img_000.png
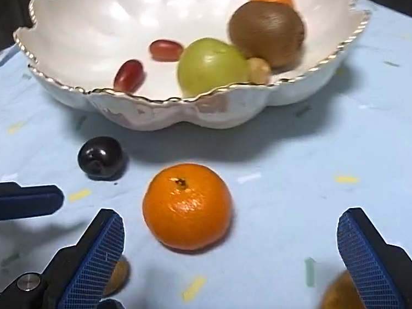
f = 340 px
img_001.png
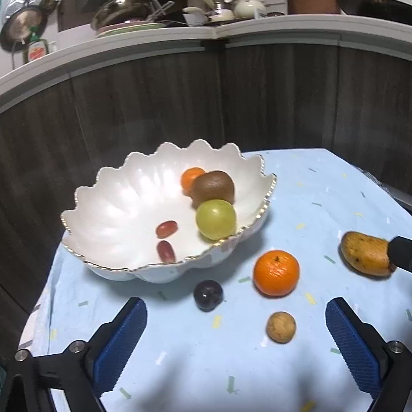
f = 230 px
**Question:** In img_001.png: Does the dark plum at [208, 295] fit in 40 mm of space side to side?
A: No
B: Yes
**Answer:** B: Yes

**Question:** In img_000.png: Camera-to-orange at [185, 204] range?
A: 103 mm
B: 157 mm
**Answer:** B: 157 mm

